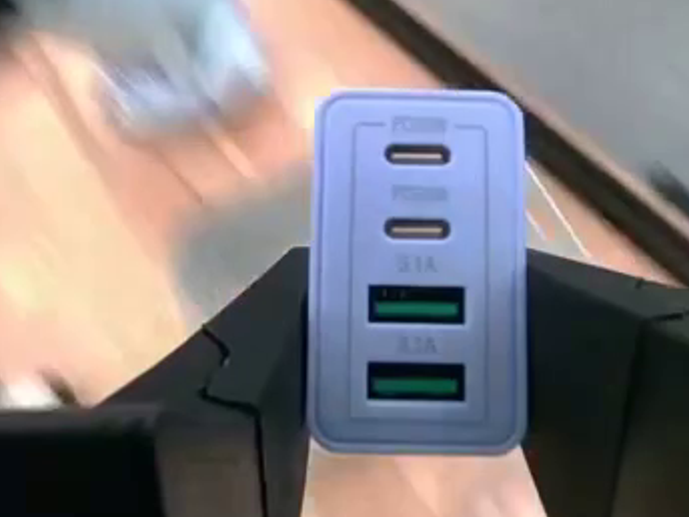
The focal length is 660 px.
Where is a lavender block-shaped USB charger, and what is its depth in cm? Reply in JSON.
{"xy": [421, 269], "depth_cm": 8.2}
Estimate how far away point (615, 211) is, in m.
0.402
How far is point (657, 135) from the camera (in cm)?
135.2
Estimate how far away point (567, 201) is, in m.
0.418
